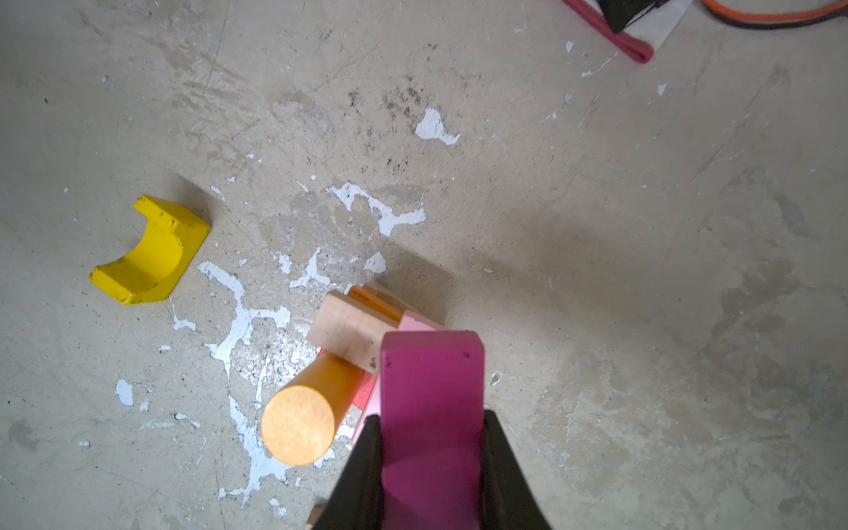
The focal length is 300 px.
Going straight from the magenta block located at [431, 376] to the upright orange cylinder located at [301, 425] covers 0.069 m.
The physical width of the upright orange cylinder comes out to 0.027 m.
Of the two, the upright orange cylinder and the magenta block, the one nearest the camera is the magenta block.
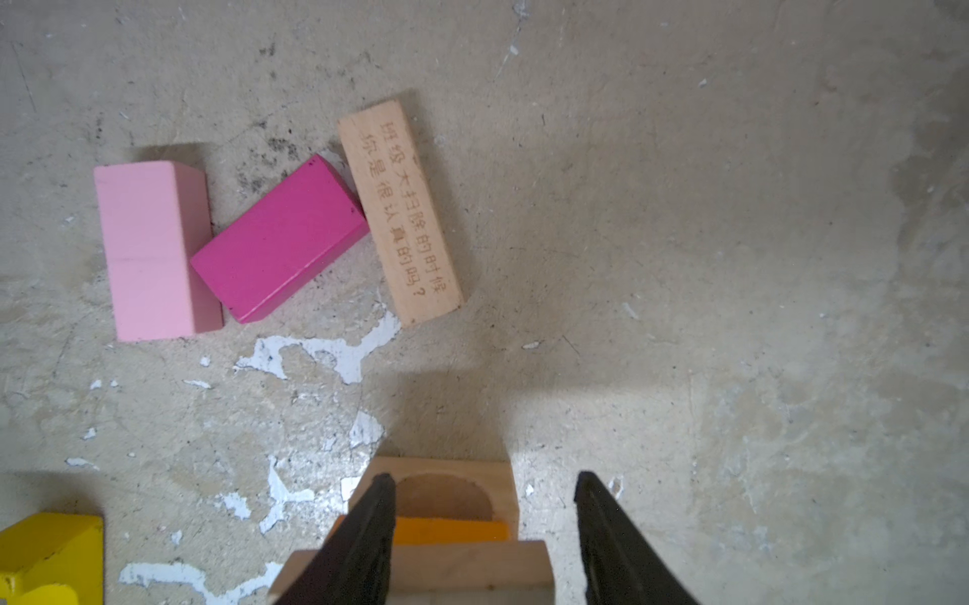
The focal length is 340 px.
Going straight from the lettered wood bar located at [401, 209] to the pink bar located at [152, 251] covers 0.093 m.
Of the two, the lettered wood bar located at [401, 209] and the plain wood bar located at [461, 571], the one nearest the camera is the plain wood bar.
